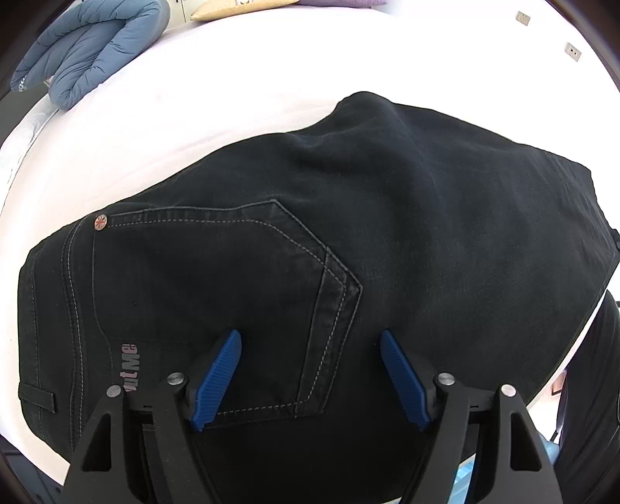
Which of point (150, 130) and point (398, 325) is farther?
point (150, 130)

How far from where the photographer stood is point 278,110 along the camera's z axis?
19.6cm

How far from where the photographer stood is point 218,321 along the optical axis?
0.12 metres

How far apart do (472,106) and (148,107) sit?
0.48 meters

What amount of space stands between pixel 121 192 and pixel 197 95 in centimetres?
15.7

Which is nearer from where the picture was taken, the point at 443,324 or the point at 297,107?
the point at 443,324

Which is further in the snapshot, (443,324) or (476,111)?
(476,111)

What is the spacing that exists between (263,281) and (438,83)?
403 mm

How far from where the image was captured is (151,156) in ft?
0.57

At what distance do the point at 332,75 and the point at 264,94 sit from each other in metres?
0.10

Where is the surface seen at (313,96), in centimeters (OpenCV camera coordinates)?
(0.5, -18.4, 20.8)

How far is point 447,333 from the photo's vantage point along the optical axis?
106mm

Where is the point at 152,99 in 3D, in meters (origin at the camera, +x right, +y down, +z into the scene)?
(-0.224, -0.239, 0.219)

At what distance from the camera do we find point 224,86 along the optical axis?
0.714ft

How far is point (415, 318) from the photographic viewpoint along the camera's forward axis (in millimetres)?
108

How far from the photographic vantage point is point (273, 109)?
0.644 feet

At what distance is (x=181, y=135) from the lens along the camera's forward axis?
184 mm

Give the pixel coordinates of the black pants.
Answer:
(349, 233)

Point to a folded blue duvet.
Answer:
(89, 50)
